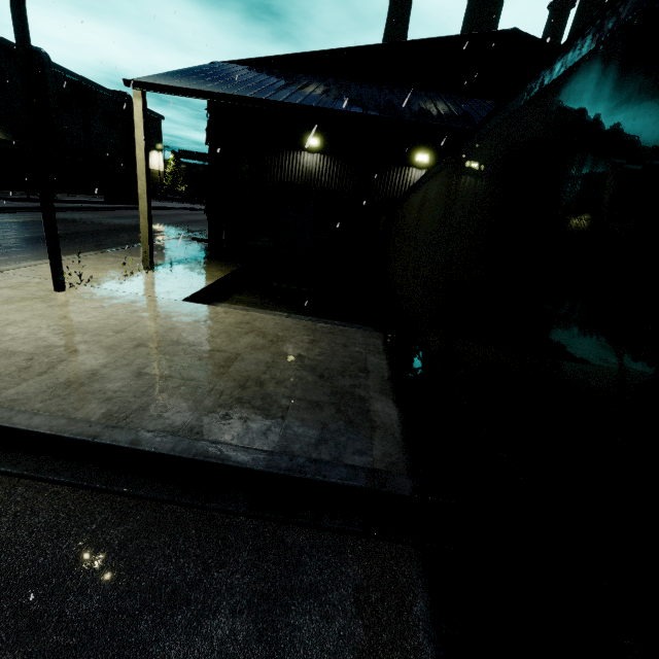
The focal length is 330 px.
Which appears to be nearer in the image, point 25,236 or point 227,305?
point 227,305

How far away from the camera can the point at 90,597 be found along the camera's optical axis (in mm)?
2664

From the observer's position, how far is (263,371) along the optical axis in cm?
596

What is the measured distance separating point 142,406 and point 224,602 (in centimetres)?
278

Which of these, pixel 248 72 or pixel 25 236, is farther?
pixel 25 236

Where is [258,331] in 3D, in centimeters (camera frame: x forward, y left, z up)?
(769, 165, -4)

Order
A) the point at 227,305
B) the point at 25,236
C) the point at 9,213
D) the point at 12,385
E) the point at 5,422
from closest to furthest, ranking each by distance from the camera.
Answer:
the point at 5,422, the point at 12,385, the point at 227,305, the point at 25,236, the point at 9,213

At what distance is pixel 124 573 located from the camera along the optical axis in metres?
2.86

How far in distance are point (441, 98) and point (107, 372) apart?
14.7 m

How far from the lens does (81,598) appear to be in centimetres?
265

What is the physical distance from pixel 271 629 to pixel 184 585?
2.73 feet

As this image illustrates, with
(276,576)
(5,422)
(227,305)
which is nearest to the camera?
(276,576)

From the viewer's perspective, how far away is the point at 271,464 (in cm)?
387

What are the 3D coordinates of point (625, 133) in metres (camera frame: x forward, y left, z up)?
(1.62, -1.45, 0.96)

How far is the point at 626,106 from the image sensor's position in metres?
1.64

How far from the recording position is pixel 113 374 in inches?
205

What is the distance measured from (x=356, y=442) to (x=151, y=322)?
17.6 feet

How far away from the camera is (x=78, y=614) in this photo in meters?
2.55

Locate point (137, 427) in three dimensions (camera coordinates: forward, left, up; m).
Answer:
(4.16, 2.43, -1.24)

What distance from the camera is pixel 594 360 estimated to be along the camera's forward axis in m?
1.58

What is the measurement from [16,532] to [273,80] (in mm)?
13990

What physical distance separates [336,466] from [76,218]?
2653 centimetres

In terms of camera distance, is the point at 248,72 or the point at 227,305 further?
the point at 248,72
